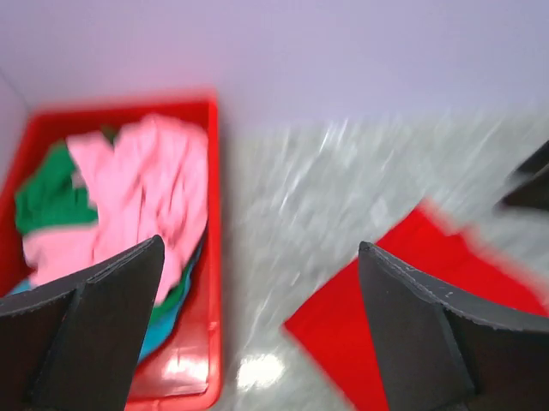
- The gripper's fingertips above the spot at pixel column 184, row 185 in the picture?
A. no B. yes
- A. no
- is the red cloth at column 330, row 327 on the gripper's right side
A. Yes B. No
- A. Yes
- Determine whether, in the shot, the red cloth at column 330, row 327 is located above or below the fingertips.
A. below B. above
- A. below
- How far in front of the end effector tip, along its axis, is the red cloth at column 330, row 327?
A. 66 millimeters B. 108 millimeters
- A. 66 millimeters
